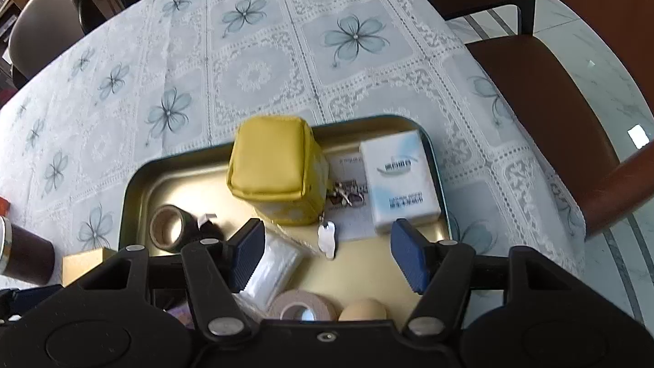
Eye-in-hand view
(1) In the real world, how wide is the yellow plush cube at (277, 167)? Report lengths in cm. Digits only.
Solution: 7.9
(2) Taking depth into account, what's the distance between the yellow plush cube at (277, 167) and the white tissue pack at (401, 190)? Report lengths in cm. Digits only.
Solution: 9.5
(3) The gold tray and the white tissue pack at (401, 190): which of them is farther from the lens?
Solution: gold tray
